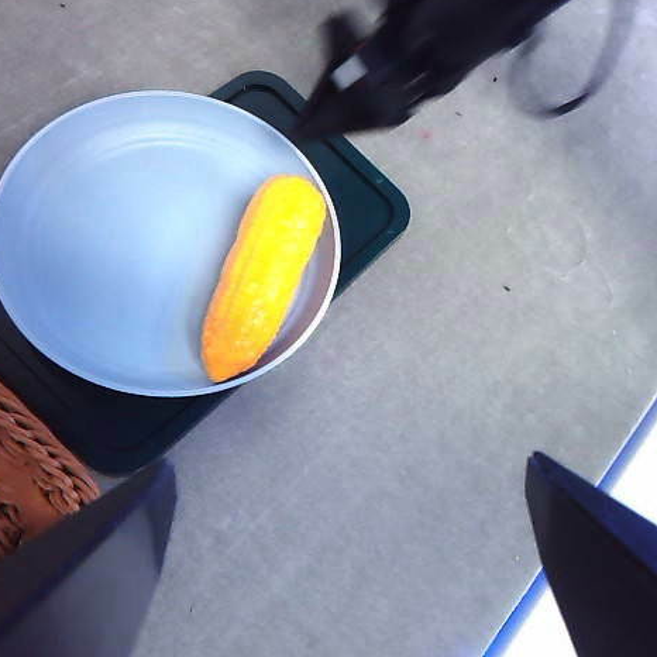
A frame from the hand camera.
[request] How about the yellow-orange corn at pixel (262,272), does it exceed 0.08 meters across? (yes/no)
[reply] No
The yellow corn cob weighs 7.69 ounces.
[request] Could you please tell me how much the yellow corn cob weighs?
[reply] The yellow corn cob weighs 7.69 ounces.
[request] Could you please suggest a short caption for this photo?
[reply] Toy corn in a round dish
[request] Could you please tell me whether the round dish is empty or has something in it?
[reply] It has something in it
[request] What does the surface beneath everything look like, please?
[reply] A plain grey surface
